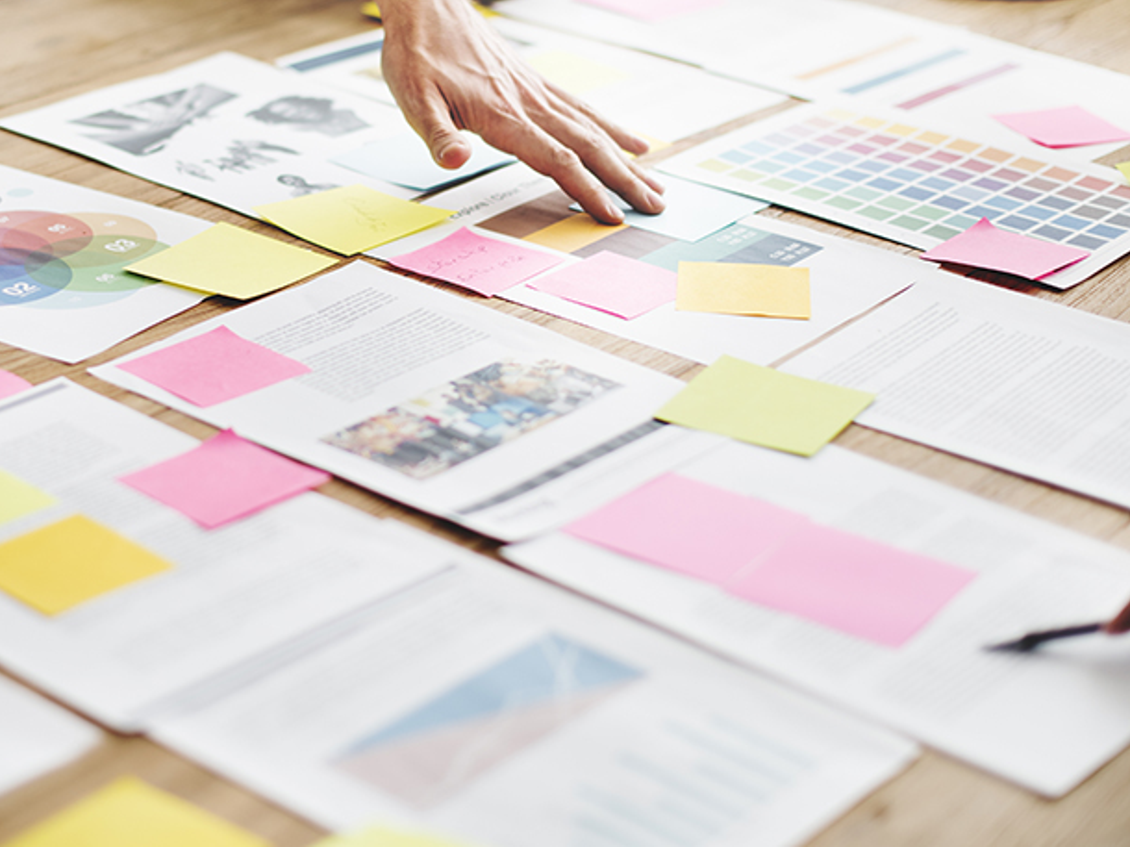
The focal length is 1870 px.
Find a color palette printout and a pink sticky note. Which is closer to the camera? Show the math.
Color palette printout: pixel (925, 184), depth ≈ 121.6 cm
Pink sticky note: pixel (851, 584), depth ≈ 82.5 cm
Depths: 82.5 < 121.6
Answer: pink sticky note
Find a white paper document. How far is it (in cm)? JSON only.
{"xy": [141, 616], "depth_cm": 81.0}
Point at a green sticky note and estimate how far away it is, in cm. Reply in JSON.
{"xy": [232, 262], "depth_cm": 111.0}
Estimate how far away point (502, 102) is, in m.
1.230
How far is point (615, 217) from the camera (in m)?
1.171
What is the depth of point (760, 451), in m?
0.922
